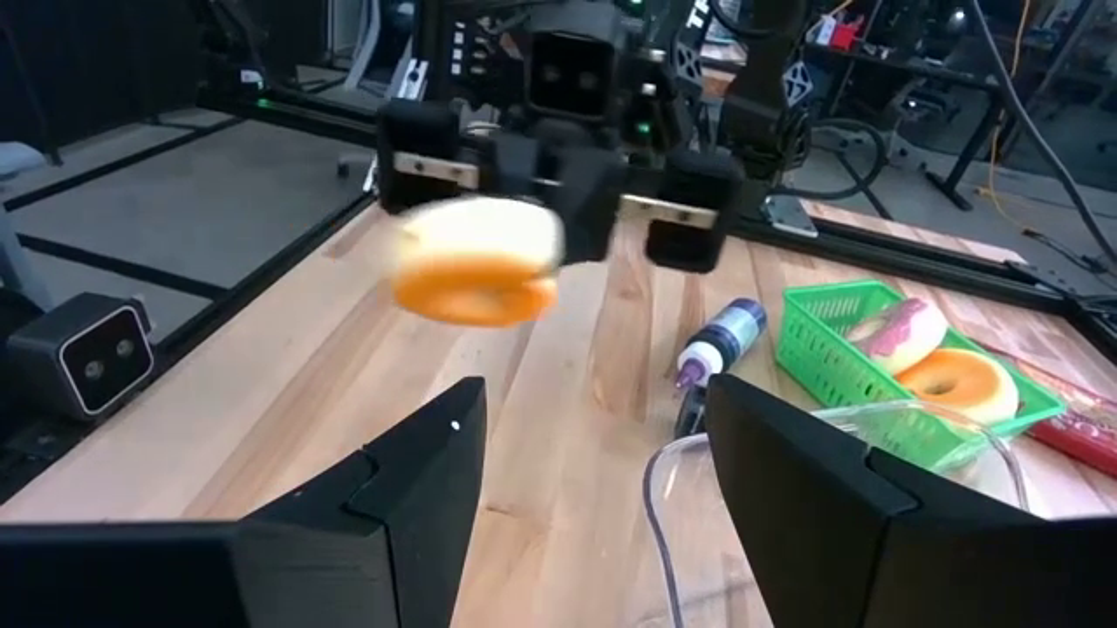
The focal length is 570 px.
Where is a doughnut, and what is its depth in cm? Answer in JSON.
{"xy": [897, 334], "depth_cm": 36.3}
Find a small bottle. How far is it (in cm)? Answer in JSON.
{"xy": [726, 337], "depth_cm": 39.8}
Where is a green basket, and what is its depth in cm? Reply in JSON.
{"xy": [840, 375], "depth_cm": 37.6}
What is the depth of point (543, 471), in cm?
31.3
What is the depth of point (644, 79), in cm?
37.6
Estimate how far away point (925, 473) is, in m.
0.07
